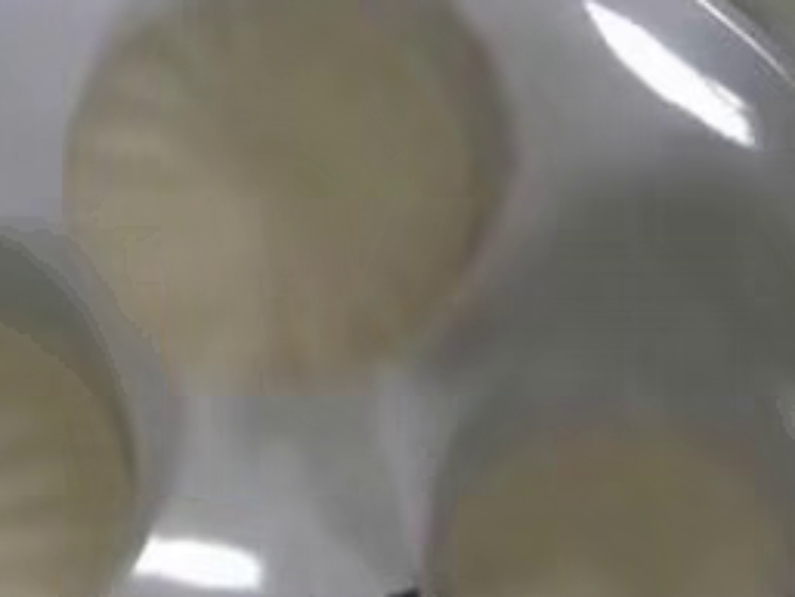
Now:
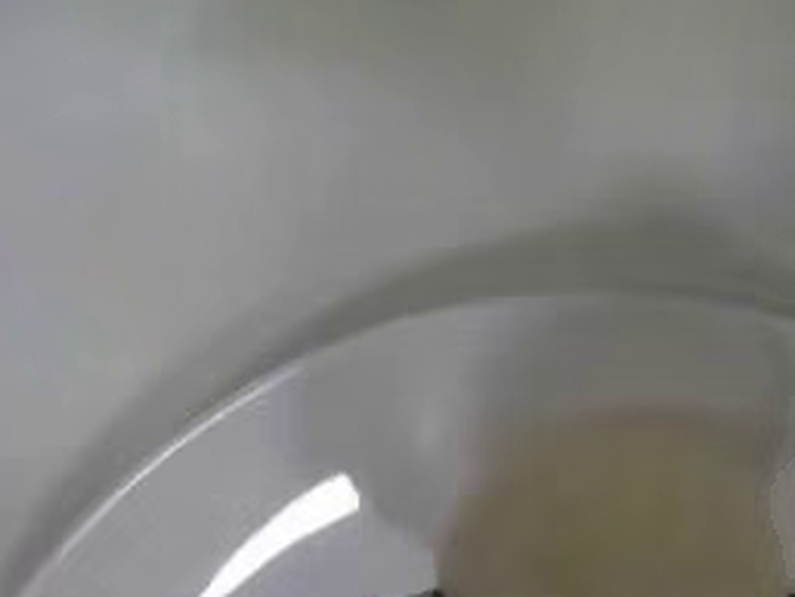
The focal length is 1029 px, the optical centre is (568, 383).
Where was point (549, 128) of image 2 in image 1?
out of view
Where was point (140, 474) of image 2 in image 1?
out of view
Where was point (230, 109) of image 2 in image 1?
out of view
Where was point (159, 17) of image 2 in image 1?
out of view
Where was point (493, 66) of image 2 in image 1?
out of view
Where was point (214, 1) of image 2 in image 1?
out of view
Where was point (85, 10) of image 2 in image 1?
out of view
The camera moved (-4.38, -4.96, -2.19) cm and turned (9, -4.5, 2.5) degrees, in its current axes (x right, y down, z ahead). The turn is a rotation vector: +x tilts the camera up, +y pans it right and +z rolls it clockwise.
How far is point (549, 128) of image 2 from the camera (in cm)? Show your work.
In image 1: out of view, so can't triangulate
Depth by eye ≈ 27.3 cm
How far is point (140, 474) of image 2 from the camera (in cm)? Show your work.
In image 1: out of view, so can't triangulate
Depth by eye ≈ 23.3 cm
